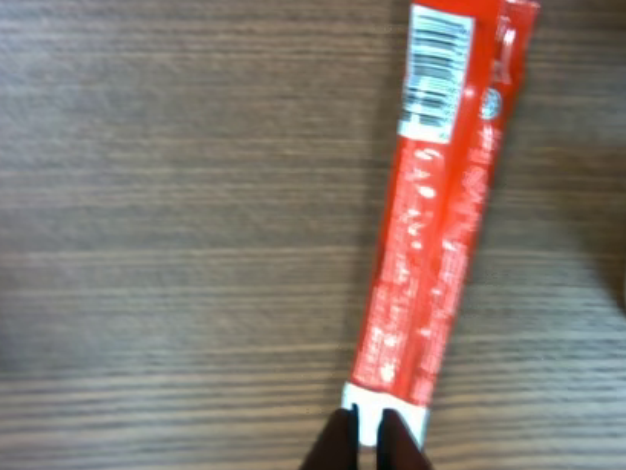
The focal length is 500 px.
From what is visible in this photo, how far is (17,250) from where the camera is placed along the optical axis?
0.533ft

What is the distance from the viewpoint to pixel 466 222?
14.3 cm

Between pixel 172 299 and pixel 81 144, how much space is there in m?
0.053

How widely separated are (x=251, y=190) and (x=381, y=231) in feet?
0.134

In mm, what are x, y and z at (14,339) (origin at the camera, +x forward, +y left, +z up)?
(174, 98, -35)

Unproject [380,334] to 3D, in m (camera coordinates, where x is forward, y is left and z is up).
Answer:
(0.158, -0.022, -0.032)

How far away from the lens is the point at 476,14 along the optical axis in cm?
12.4

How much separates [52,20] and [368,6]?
0.272 feet

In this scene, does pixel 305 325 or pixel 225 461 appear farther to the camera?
pixel 225 461

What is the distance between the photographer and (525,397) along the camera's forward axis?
0.171 meters

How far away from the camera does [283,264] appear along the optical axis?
6.25 inches

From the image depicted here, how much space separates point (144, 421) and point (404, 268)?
0.362 ft

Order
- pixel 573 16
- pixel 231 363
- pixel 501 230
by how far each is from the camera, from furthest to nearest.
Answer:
pixel 231 363, pixel 501 230, pixel 573 16

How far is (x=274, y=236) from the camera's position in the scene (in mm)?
156

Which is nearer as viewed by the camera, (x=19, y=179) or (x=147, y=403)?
(x=19, y=179)

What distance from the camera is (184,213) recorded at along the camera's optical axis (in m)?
0.155

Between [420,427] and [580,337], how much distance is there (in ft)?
0.212

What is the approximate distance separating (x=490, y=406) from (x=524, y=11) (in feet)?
0.429

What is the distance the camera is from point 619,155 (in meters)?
0.141

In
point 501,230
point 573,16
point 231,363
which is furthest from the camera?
point 231,363

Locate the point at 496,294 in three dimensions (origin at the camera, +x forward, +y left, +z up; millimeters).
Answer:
(158, -61, -20)

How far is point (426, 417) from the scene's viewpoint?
17.6cm

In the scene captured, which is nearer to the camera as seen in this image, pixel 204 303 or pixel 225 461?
pixel 204 303
